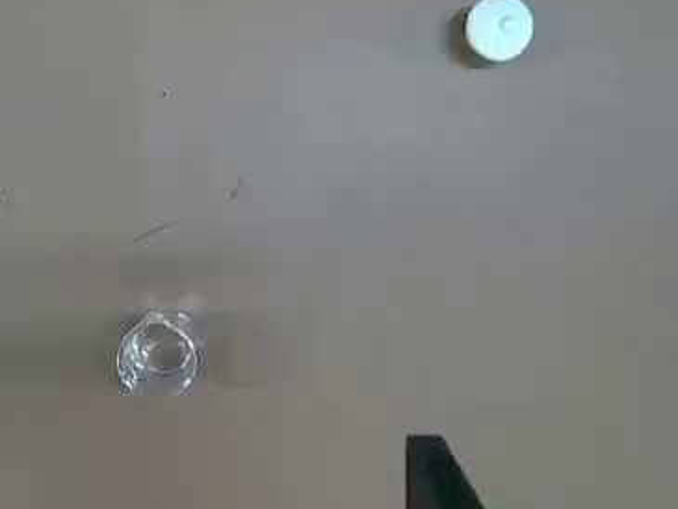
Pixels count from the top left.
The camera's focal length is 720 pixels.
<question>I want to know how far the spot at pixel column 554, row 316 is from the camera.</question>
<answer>Approx. 0.637 meters.</answer>
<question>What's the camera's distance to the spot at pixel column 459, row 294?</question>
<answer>Approx. 0.625 meters.</answer>
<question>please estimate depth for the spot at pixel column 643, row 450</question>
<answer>Approx. 0.659 meters.</answer>
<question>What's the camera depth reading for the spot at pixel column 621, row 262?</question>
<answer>Approx. 0.639 meters.</answer>
